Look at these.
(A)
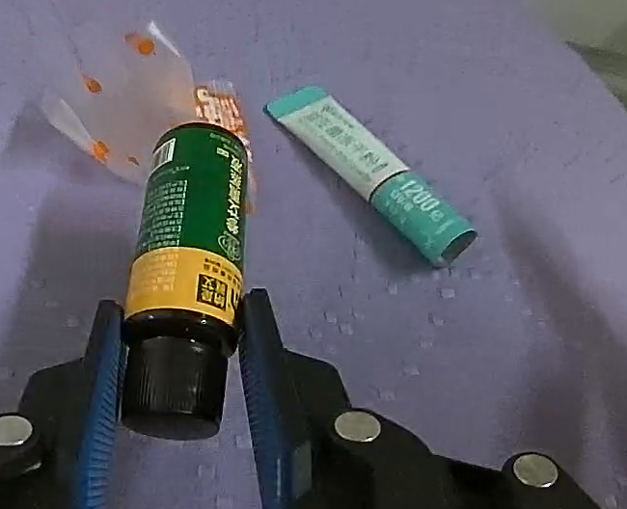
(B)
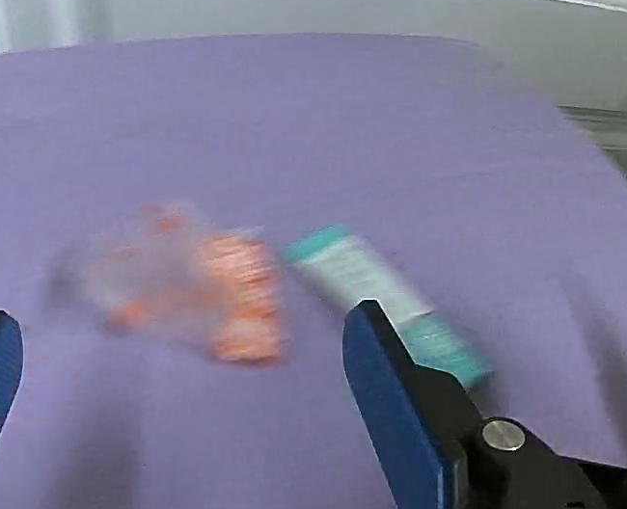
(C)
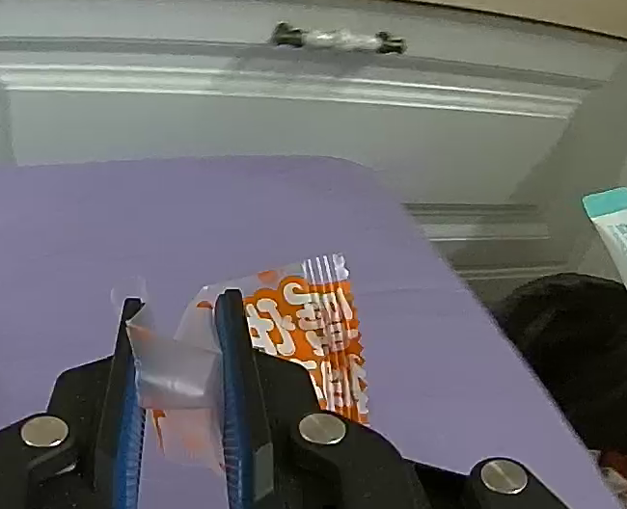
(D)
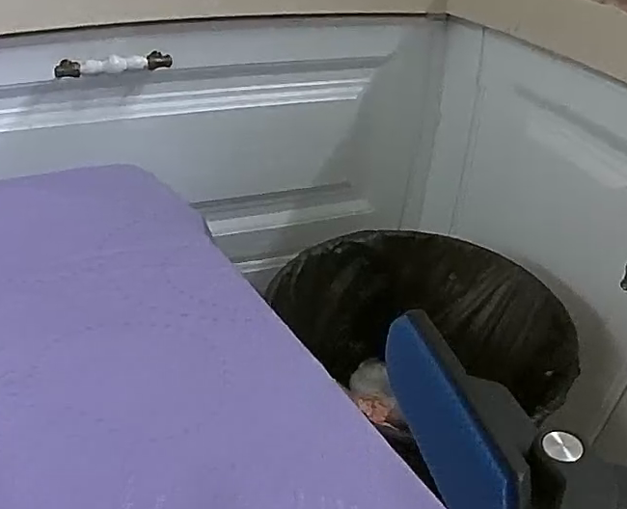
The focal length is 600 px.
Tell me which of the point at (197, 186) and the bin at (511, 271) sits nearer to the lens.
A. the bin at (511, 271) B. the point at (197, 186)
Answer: A
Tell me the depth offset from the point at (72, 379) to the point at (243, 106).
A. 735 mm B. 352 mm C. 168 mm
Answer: B
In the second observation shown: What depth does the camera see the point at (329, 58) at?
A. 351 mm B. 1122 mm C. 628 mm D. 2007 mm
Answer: A
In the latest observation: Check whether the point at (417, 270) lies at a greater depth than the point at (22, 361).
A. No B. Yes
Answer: B
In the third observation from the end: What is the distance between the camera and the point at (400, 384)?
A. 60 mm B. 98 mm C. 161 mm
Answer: B
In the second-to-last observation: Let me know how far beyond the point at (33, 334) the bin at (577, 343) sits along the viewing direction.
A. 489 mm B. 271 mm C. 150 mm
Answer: B
